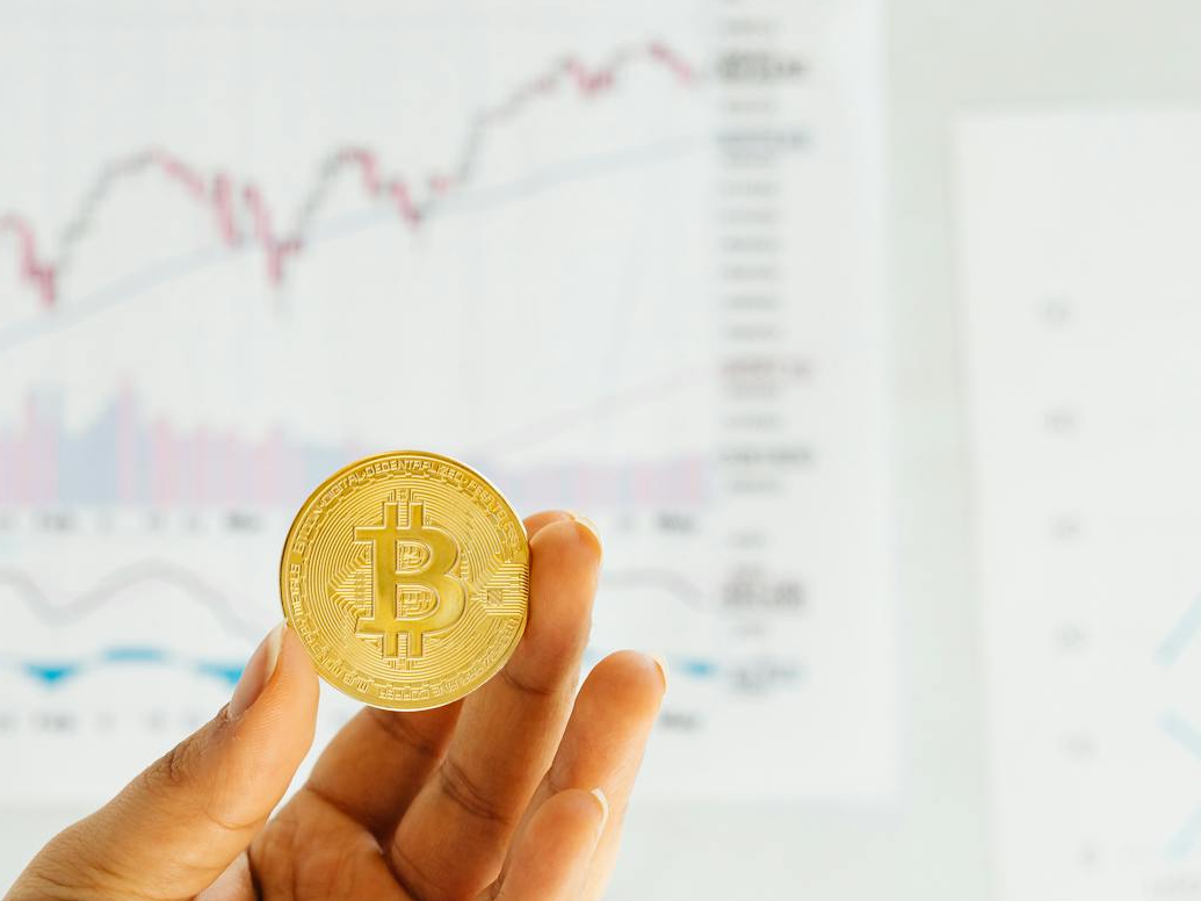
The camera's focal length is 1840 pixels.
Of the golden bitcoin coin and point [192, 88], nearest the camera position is the golden bitcoin coin.
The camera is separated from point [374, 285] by 38.9 centimetres.
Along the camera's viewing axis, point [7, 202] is 38.9 centimetres out.
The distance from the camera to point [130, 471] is 38.9 centimetres.
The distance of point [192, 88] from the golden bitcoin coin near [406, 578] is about 15.8 centimetres.
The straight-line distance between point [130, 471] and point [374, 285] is 6.5 centimetres.
